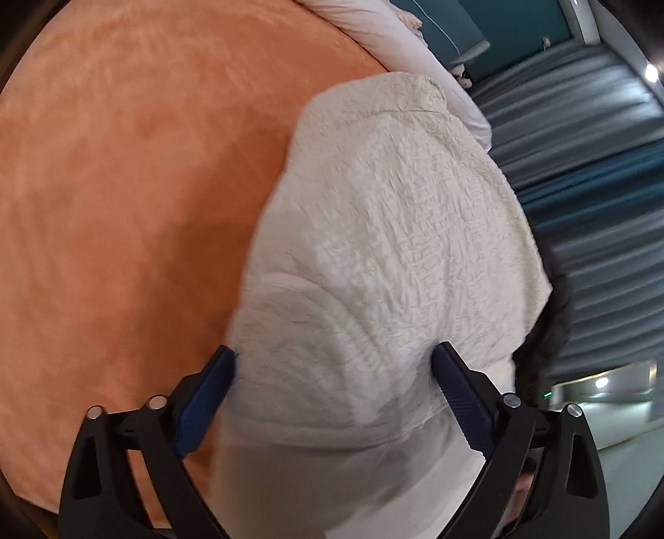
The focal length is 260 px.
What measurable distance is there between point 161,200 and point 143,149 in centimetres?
5.3

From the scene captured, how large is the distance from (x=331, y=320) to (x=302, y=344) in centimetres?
1.5

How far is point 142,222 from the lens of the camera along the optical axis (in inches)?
5.31

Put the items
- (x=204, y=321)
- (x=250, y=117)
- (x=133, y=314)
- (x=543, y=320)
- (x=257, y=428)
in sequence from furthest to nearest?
(x=543, y=320)
(x=250, y=117)
(x=204, y=321)
(x=133, y=314)
(x=257, y=428)

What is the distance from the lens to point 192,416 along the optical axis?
0.068m

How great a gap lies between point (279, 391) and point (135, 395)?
9.9 cm

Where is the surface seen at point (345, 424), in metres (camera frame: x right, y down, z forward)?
(0.005, 0.059, 0.092)

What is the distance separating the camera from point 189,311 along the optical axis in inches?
5.76

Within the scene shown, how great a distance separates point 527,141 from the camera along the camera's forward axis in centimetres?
118.3

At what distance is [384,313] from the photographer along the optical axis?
0.339 feet

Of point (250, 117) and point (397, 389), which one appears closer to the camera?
point (397, 389)

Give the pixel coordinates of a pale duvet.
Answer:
(394, 32)

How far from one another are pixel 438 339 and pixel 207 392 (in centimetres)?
10.4

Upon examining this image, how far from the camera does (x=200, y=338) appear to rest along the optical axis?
0.146 meters

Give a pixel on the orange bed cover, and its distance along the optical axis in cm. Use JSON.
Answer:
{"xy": [124, 207], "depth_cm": 12.6}

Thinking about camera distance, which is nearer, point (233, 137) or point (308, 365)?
point (308, 365)

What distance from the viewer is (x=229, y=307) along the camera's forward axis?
0.166m

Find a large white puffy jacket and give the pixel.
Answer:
(394, 248)

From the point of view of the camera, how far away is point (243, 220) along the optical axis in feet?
0.623

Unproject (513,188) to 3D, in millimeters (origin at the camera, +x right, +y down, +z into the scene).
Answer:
(1160, -580, 1282)
